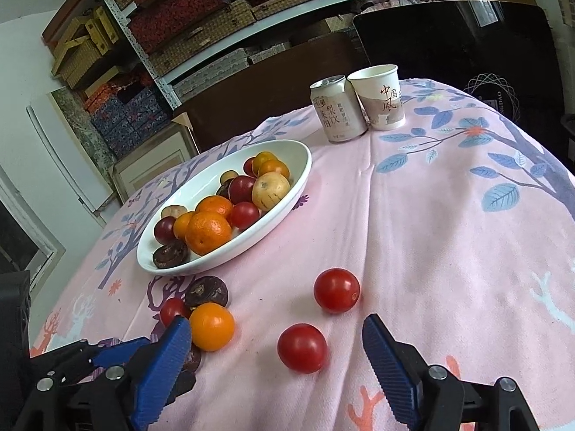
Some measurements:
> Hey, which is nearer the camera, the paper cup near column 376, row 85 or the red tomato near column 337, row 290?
red tomato
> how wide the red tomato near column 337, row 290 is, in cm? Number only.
3.0
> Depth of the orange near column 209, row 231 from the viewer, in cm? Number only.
24.9
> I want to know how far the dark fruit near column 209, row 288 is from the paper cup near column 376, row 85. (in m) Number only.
0.307
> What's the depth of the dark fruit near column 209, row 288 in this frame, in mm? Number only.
225
